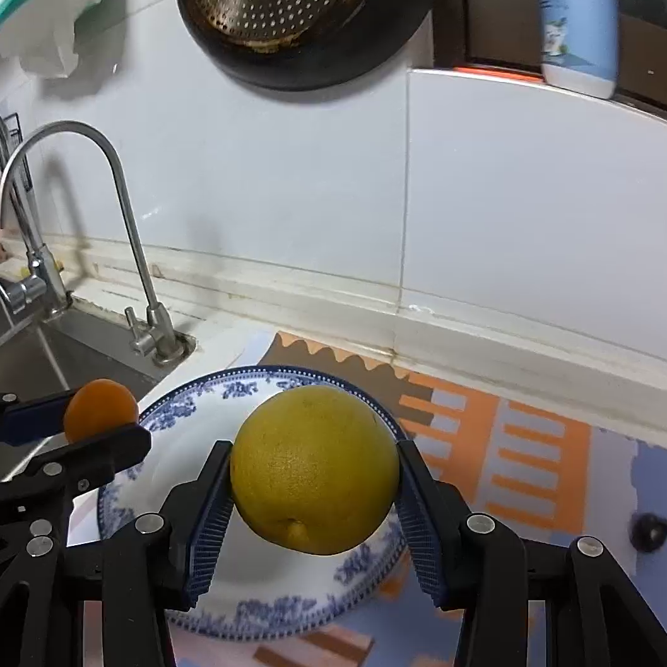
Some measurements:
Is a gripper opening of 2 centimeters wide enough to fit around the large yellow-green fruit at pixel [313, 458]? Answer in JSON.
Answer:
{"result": false}
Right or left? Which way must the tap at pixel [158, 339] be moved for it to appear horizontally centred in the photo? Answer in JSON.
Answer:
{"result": "right"}
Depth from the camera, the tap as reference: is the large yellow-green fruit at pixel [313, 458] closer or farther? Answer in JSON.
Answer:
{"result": "closer"}
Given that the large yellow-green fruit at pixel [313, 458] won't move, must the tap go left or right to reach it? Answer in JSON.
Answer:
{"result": "right"}
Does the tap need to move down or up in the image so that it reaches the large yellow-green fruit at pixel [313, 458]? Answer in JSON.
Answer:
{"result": "down"}
